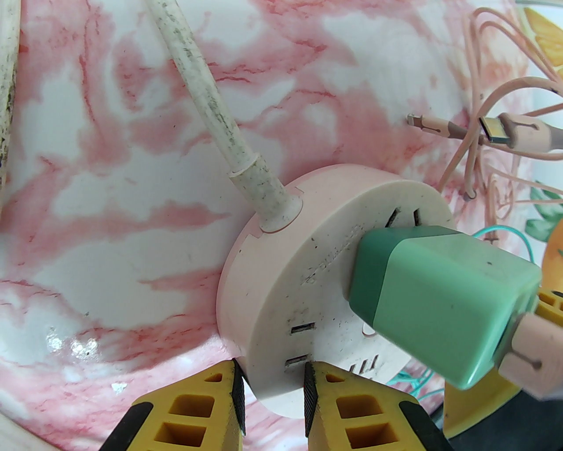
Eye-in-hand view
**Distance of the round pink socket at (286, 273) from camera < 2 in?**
no

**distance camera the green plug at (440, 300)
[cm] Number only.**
5.8

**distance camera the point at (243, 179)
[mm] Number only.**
76

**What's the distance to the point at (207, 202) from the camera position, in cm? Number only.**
8.8

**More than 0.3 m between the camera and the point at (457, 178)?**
no

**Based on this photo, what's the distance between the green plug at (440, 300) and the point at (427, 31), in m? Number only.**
0.148

